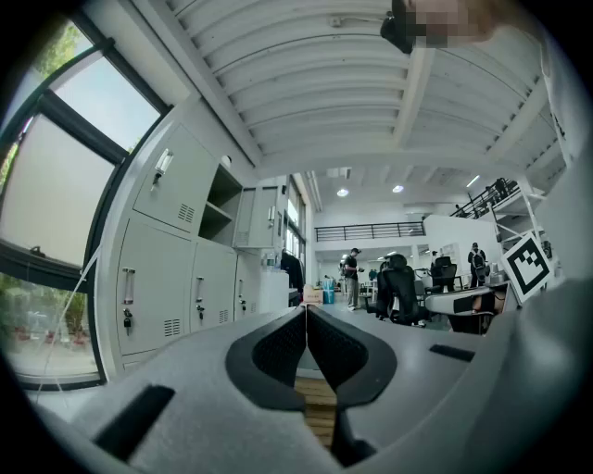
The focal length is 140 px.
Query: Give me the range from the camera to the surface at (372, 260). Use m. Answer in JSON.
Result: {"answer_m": 6.445}
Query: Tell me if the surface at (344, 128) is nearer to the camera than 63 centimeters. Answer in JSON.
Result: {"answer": false}
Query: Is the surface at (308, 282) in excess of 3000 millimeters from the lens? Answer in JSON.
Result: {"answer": true}
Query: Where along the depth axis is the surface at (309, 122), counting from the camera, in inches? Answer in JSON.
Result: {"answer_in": 54.3}
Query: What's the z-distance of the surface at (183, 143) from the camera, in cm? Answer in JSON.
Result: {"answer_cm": 43.3}
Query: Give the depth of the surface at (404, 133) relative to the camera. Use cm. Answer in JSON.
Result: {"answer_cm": 115.8}
